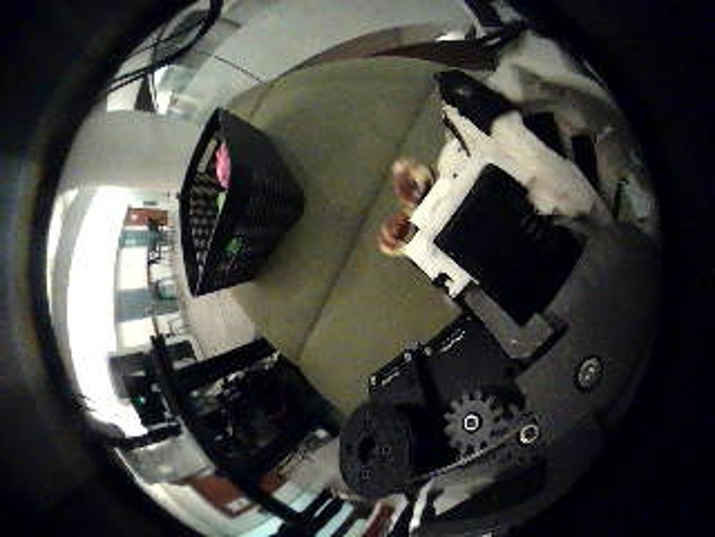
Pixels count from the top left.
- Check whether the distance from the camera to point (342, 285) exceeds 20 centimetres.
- Yes.
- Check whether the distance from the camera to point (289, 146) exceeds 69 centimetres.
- No.
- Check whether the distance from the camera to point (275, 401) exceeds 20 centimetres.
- Yes.
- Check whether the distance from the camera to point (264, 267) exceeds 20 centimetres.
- Yes.
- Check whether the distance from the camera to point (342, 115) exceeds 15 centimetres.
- Yes.
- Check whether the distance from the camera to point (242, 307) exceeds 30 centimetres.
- Yes.
